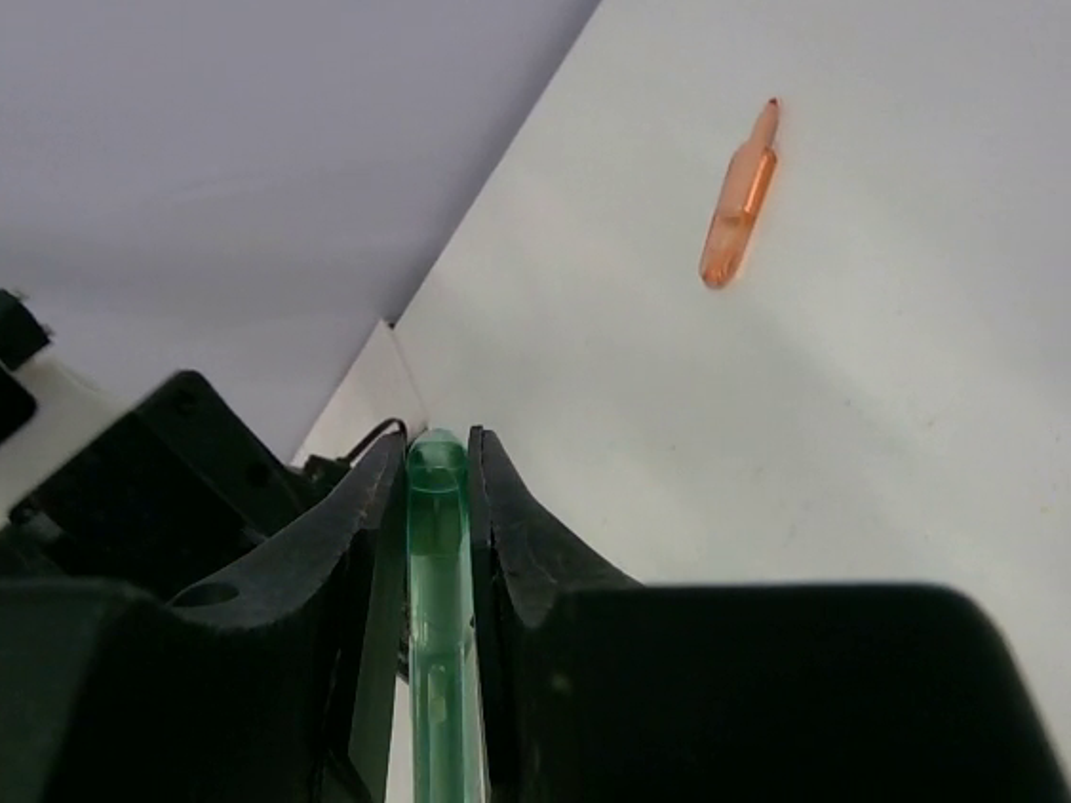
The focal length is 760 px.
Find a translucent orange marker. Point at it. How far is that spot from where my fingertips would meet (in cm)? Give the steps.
Where the fingertips would meet: at (439, 449), depth ≈ 14.9 cm
Translucent orange marker: at (752, 166), depth ≈ 42.9 cm
Ahead = object depth - fingertip depth = 42.9 - 14.9 = 28.0 cm
Right of the fingertips ≈ 16.9 cm
Down from the fingertips ≈ -12.5 cm
Total distance = √(ahead² + right² + down²) = √(28.0² + 16.9² + (-12.5)²) = 35.0 cm
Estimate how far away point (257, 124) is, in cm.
65.8
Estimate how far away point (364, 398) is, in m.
0.768
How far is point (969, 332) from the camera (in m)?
0.310
